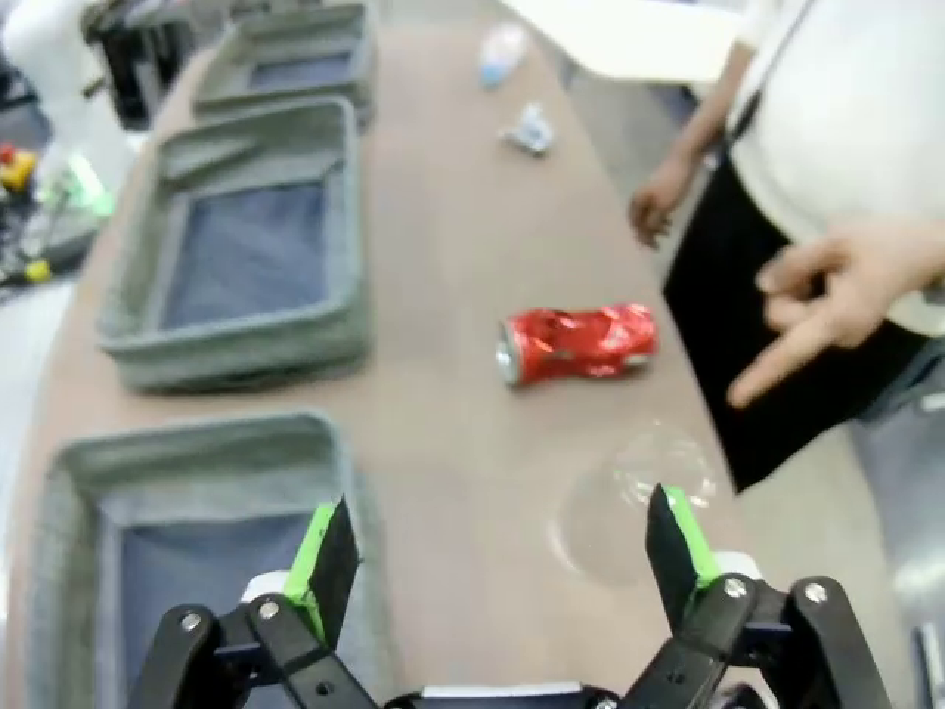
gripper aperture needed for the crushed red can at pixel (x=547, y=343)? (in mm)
51 mm.
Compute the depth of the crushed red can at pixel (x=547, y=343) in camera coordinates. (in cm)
40.2 cm.
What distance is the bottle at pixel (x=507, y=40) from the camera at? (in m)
0.709 m.
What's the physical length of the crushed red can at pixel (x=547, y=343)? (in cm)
12.8 cm.
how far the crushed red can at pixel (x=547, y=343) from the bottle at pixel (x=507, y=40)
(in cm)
55.8 cm.
